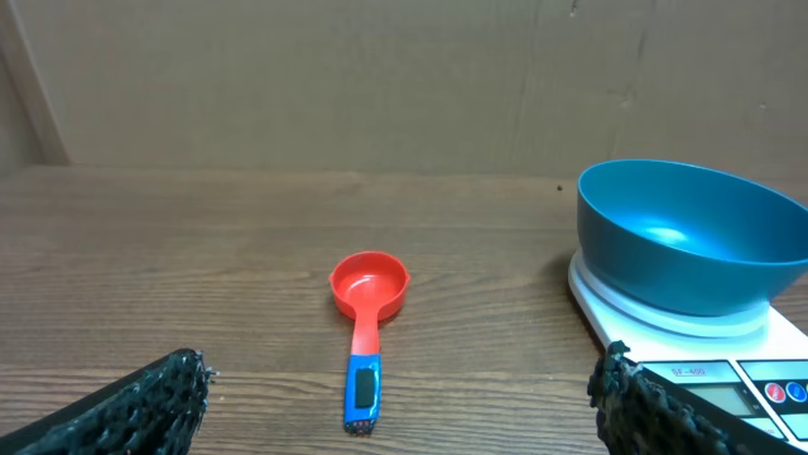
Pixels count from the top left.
In the left-right direction, the bowl located at (695, 234) is displaced from the claw by 11 inches to the right.
Depth-wise, along the approach, the bowl located at (695, 234) lies in front of the fingers by 10 inches.
The straight-line distance between the gripper tips and the scoop located at (369, 278) is 10 inches.
